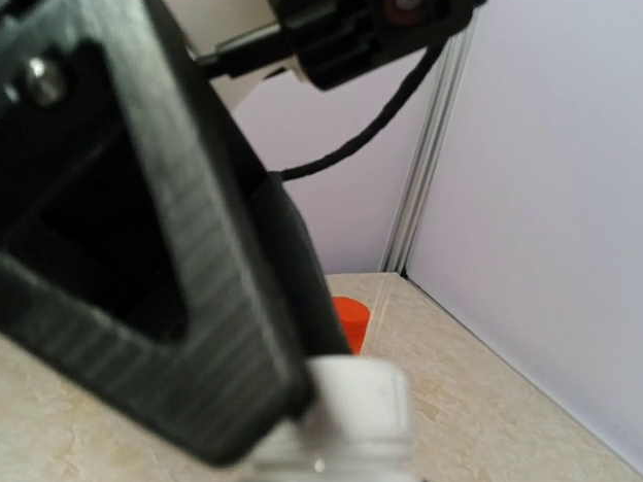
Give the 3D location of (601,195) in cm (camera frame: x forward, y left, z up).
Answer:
(64.9, -37.2, 6.1)

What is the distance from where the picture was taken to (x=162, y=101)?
2.75 inches

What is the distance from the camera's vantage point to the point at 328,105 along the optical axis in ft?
2.64

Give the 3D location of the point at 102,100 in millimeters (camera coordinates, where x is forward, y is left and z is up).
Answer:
(80, 36, 23)

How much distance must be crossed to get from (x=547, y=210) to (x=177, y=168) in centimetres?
74.2

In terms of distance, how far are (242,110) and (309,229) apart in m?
0.24

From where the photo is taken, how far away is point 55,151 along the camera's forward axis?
3.15 inches

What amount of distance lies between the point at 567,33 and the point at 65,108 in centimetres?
77.5

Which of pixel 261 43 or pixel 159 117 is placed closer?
pixel 159 117

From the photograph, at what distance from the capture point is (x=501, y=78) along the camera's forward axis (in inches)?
31.28

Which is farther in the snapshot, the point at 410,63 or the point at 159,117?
the point at 410,63

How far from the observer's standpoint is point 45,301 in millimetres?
65

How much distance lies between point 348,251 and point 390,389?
879 millimetres

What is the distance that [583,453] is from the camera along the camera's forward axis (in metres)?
0.57

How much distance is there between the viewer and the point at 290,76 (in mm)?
751

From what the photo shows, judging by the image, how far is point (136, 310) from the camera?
13.4 centimetres

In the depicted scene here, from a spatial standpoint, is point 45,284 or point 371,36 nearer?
point 45,284

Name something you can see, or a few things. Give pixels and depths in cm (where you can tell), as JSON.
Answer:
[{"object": "small orange cup", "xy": [350, 318]}, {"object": "cap", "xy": [358, 406], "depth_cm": 7.4}]
